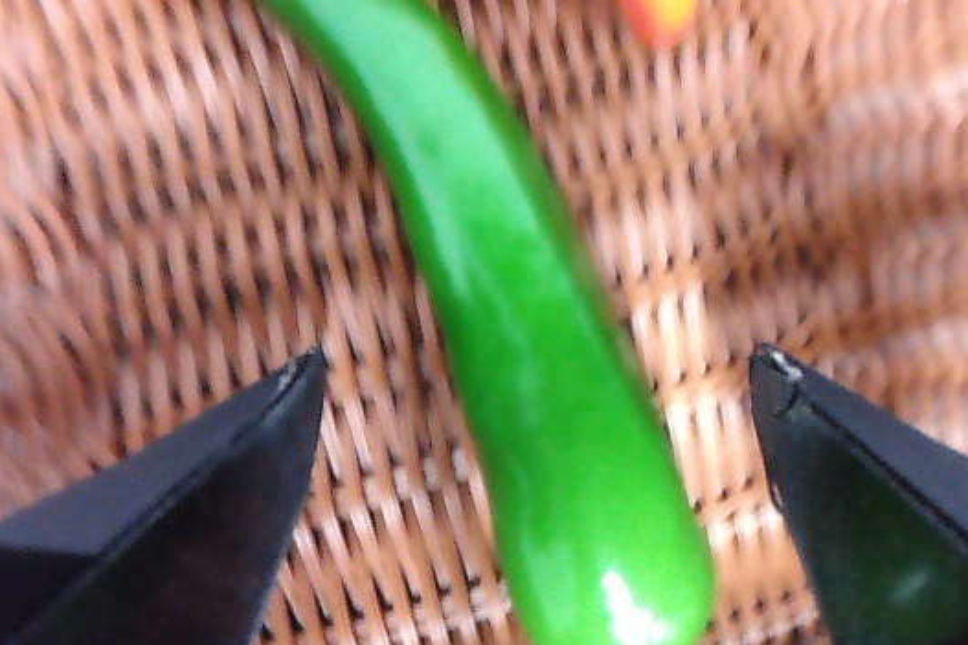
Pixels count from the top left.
Input: aligned with the pepper located at (509, 296) within 3 cm?
Output: Yes
